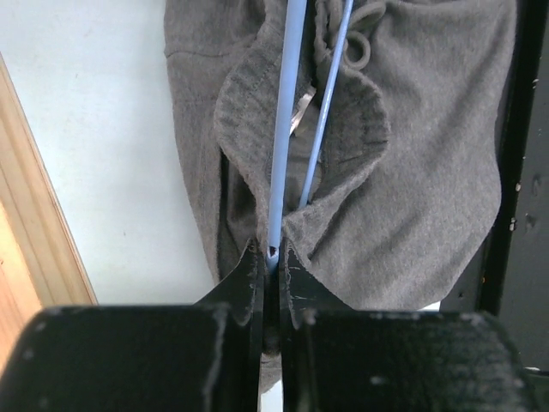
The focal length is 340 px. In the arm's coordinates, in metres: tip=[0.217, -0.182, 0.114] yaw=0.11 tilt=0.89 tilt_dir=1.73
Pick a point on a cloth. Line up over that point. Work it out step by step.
Cloth: pixel (401, 212)
Where the gripper would land: (283, 232)
Gap right in the picture ≈ 0.074 m
Gap up in the picture ≈ 0.015 m
Picture right, in the arm's axes = (cos(yaw), sin(yaw)) = (cos(0.11), sin(0.11)) = (0.994, 0.110)
Picture up, in the arm's axes = (-sin(yaw), cos(yaw)) = (-0.110, 0.994)
Move = gap right × picture right + gap up × picture up = 0.074 × (0.994, 0.110) + 0.015 × (-0.110, 0.994) = (0.072, 0.023) m
Goal = tip + move = (0.217, -0.182) + (0.072, 0.023) = (0.289, -0.159) m
Length of the move = √(0.072² + 0.023²) = 0.076 m
Lined up before the move (within 0.02 m)? 0.076 ≥ 0.02, so no
